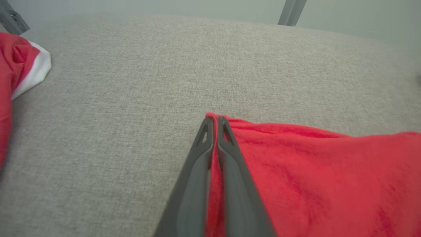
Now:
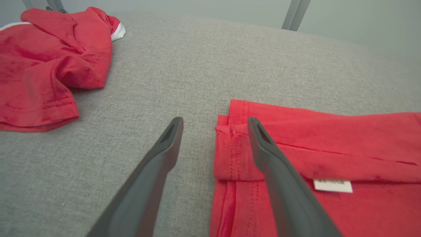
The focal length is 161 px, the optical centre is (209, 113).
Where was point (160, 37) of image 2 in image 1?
[103, 73]
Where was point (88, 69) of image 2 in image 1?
out of view
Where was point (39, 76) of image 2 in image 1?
out of view
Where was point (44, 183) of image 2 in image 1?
out of view
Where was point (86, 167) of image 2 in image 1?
out of view
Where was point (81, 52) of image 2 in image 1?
out of view
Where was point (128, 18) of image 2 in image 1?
[65, 34]
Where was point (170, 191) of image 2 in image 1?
out of view
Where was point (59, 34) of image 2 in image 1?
out of view
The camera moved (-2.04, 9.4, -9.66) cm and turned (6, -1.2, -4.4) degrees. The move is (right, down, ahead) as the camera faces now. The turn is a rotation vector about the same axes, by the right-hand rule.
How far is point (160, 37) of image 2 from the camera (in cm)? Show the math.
In image 1: (103, 73)
Lens distortion: small
Corrected for the turn = (103, 73) rotated by (-6, 1.2, 4.4) degrees = (113, 83)
Parallax in x = 113 - 160 = -47 px
Pixels from centre = 113 - 209 = -96 px
Depth = (focal length * move right - pixels from centre * move ahead) / parallax = (161 * (-2.04) - (-96) * (-9.66)) / (-47) = (-328.44 - 927.36) / (-47) = -1255.8 / (-47) = 26.7 cm
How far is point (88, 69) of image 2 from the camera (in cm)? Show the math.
In image 1: out of view, so can't triangulate
Depth ~ 15.7 cm
